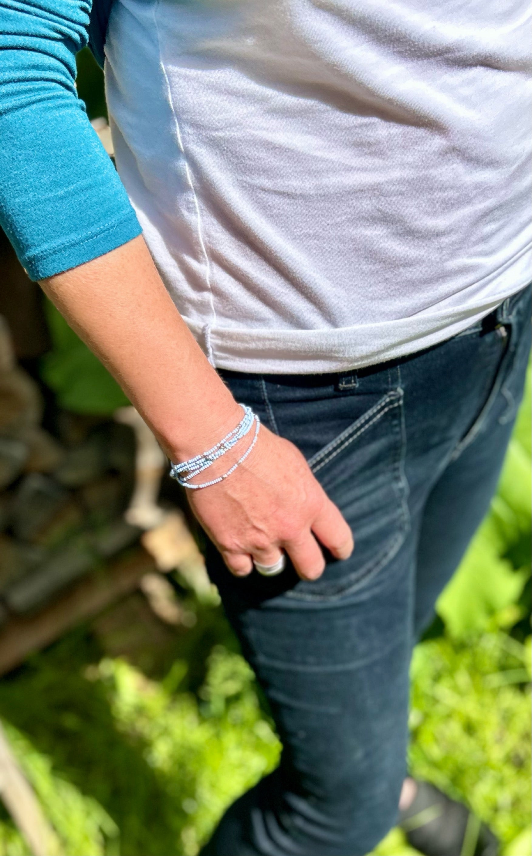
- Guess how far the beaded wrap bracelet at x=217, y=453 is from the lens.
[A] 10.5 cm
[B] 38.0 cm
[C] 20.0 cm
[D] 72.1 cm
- D
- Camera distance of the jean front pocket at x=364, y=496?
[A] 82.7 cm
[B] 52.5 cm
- A
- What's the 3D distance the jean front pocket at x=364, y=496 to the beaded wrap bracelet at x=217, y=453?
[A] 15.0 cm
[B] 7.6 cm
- A
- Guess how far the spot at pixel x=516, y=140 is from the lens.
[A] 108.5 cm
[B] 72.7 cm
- B
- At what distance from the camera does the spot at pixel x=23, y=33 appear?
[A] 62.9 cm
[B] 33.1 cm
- A
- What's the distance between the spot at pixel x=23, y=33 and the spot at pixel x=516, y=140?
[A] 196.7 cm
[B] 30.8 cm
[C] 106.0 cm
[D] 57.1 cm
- B
